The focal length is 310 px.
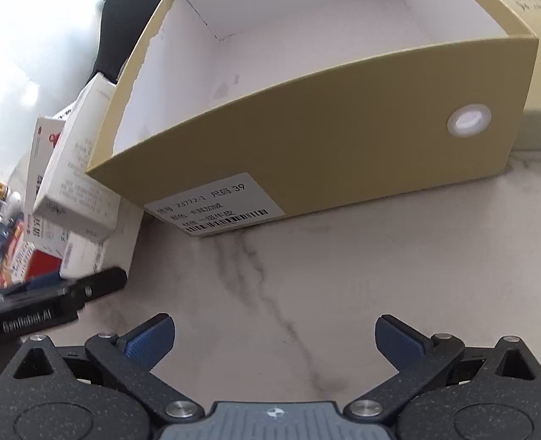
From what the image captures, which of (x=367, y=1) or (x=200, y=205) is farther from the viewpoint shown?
(x=367, y=1)

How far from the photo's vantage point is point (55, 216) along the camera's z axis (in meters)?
0.183

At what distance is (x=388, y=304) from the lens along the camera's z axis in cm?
17.9

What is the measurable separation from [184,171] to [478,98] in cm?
15.9

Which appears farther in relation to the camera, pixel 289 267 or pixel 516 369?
pixel 289 267

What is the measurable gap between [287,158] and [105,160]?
0.336ft

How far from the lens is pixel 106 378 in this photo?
0.069m

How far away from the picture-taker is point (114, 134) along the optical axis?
186 millimetres

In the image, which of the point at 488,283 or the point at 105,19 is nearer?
the point at 488,283

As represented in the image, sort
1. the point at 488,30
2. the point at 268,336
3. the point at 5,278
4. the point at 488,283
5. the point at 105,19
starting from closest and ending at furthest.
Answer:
the point at 488,30 < the point at 488,283 < the point at 268,336 < the point at 5,278 < the point at 105,19

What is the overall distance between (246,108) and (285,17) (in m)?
0.301

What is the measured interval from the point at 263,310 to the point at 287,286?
0.024 metres

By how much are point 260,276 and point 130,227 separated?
0.109m

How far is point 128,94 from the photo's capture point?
0.673 ft

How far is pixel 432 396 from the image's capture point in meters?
0.054

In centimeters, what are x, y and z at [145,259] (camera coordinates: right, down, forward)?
(-11.8, 3.6, 27.9)

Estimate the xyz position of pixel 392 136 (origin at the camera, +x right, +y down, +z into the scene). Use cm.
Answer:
(6.2, -4.3, 14.8)

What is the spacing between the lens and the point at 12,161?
632 millimetres

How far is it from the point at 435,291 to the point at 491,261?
43mm

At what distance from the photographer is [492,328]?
14.4 cm

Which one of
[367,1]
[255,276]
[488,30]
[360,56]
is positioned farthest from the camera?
[367,1]

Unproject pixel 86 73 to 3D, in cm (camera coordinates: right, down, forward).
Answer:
(-65.6, -53.8, 89.6)

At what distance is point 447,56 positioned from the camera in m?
0.099
